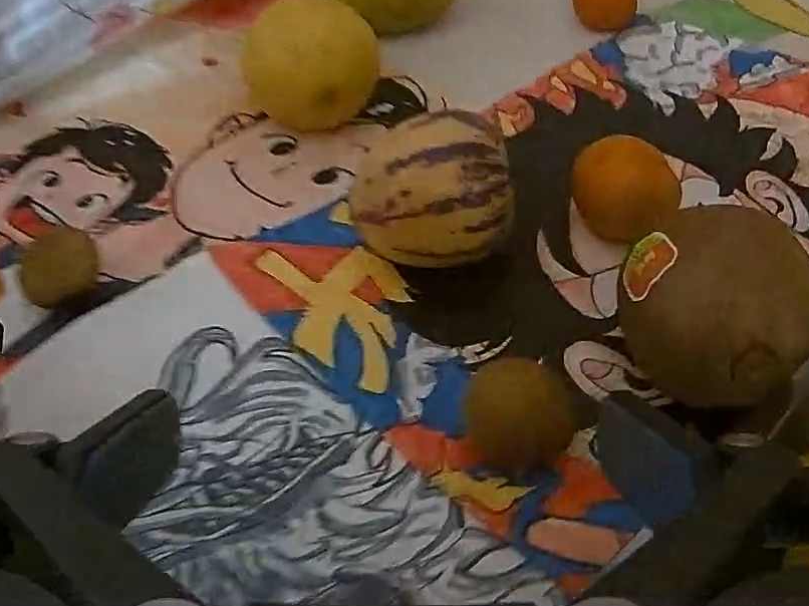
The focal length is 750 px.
To tow the kiwi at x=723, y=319 closer to the centre of the photo, which side of it should the rope be tied to, right or left? left
Seen from the camera, does reaching the kiwi from its left put the hand between the striped melon and the kiwi? yes
Cropping away the lower part of the picture bit by bit, which of the kiwi or the striped melon is the last to remain? the striped melon
After applying np.flipud to the image, which would appear lower, the kiwi or the striped melon? the striped melon
